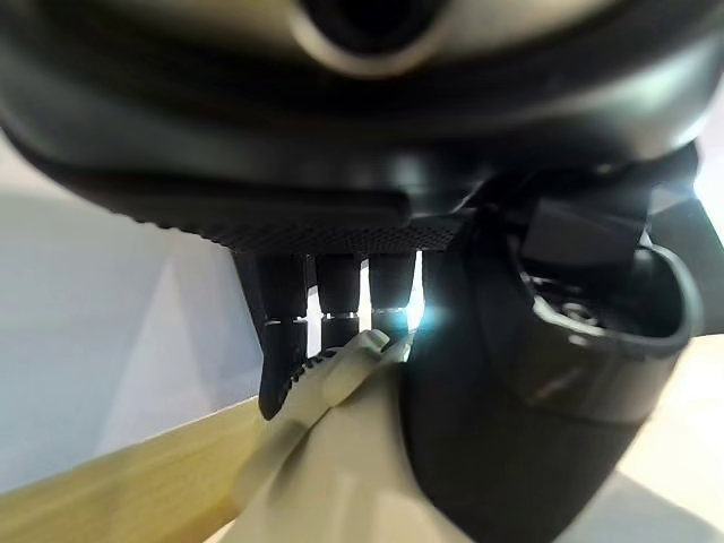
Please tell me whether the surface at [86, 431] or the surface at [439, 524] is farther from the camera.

The surface at [86, 431]

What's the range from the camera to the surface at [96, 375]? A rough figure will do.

0.21 m

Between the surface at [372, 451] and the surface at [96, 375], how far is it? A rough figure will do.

0.22 m

